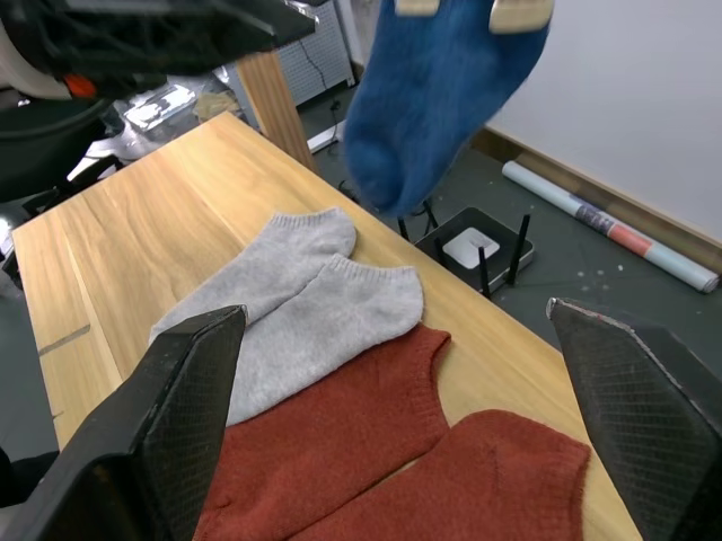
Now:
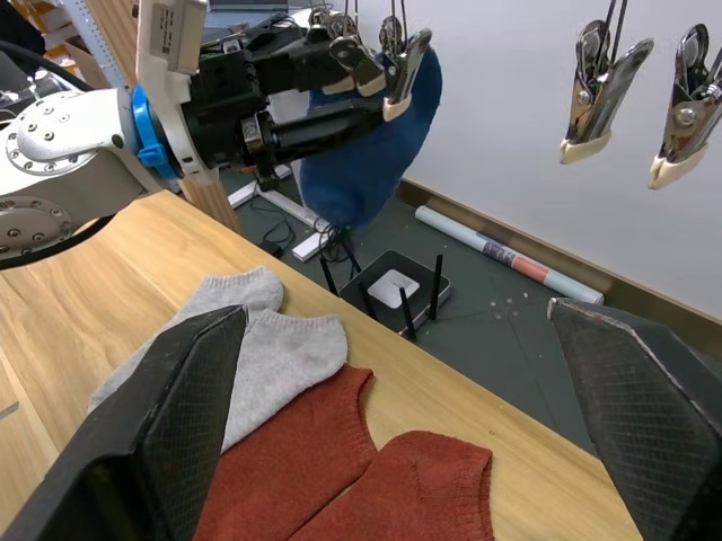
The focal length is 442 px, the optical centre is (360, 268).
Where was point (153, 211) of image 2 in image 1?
[228, 143]
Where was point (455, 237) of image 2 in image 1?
[544, 197]
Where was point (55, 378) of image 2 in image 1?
[124, 304]
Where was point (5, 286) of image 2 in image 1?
[86, 211]
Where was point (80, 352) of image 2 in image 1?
[148, 281]
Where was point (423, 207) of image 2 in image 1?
[512, 163]
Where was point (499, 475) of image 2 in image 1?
[597, 477]
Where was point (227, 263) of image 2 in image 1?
[298, 201]
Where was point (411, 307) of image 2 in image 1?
[488, 268]
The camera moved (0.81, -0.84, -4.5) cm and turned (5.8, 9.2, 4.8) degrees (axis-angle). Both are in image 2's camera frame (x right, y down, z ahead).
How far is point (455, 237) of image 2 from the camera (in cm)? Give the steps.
In image 1: (544, 197)
Lens distortion: small
Without the rotation = (544, 197) rotated by (-5.8, -9.2, -4.8) degrees = (459, 233)
Disparity in x = 459 - 455 = 4 px, too small to triangulate
Estimated depth ~ 134.5 cm
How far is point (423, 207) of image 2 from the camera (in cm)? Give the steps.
In image 1: (512, 163)
Lens distortion: small
Without the rotation = (512, 163) rotated by (-5.8, -9.2, -4.8) degrees = (427, 204)
Disparity in x = 427 - 423 = 4 px, too small to triangulate
Estimated depth ~ 141.1 cm
